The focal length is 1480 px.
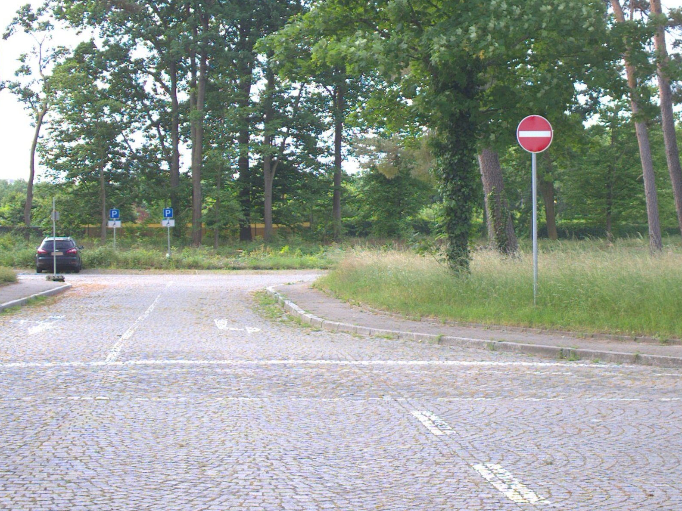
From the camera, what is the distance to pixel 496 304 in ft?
82.8

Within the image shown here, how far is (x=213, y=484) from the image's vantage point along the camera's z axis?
884 cm

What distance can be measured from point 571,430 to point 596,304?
419 inches

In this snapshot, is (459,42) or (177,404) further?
(459,42)

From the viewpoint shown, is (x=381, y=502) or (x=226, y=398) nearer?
(x=381, y=502)

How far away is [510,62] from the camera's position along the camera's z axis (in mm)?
27988

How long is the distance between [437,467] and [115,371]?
7405mm

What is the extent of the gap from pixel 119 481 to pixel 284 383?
243 inches

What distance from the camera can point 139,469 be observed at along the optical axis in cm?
946

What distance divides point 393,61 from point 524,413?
1364cm

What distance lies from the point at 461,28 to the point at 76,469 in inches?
684

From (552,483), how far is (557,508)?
92 cm

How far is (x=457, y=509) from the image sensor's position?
8.30m

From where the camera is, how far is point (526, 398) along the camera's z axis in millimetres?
13957

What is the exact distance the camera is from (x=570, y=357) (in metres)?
19.7

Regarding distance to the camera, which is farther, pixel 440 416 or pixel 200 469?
pixel 440 416

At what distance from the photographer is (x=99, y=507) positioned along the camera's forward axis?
26.6 feet

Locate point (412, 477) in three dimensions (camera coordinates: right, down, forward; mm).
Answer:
(456, 1400, 9378)

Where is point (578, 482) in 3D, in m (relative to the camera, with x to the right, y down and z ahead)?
(1.47, 1.39, 9.14)

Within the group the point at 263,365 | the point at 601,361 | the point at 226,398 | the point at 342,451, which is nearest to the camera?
the point at 342,451

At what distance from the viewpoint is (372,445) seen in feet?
34.9

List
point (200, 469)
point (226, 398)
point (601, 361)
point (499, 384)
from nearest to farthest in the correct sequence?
point (200, 469) → point (226, 398) → point (499, 384) → point (601, 361)

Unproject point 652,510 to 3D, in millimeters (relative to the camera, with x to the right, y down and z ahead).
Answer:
(1718, 1399, 8144)
